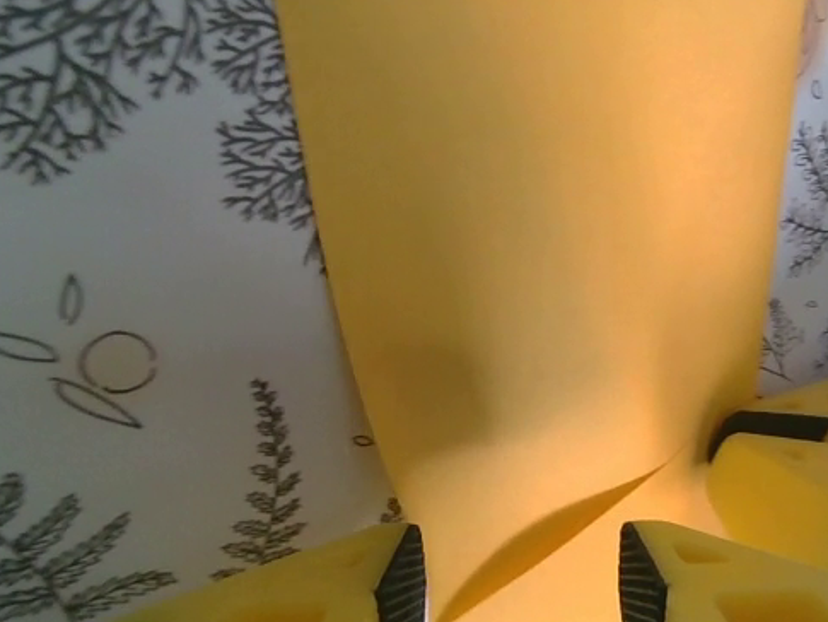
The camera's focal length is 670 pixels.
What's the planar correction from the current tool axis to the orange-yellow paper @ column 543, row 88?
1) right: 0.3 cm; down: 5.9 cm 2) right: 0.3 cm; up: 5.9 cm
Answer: 2
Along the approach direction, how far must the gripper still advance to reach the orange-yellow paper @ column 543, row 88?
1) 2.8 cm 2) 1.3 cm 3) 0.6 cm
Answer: 1
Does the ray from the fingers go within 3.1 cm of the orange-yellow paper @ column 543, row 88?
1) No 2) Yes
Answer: 1
